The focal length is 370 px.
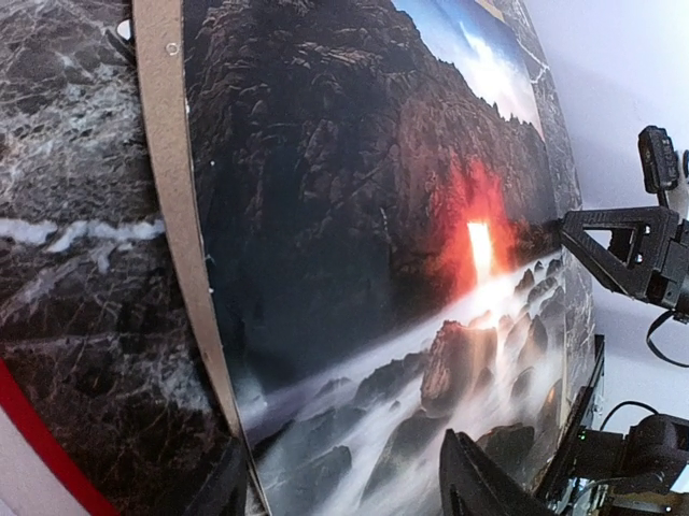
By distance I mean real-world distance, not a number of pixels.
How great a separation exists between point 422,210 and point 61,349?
0.14 m

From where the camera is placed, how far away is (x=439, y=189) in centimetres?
16.6

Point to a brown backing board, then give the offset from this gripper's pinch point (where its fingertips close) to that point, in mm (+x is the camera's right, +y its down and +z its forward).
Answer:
[172, 215], offset (-46, -66, -1)

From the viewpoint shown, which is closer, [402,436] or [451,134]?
[402,436]

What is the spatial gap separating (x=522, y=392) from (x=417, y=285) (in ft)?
0.49

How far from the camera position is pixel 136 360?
85 mm

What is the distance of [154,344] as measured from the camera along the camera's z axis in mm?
88

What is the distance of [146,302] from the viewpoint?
0.288ft

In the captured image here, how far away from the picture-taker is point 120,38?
8.1 centimetres

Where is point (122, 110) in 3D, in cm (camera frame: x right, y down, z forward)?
(-5.8, -4.0, 8.3)

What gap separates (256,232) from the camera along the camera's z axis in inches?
4.20

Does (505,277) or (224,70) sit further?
(505,277)

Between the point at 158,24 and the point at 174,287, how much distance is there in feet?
0.26

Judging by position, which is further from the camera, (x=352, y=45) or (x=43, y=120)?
(x=352, y=45)

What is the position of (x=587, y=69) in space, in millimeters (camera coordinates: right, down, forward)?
(334, -252, 366)

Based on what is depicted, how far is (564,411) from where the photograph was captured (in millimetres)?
316

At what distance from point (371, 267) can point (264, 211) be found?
0.05 metres

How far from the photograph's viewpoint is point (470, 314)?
0.18 metres
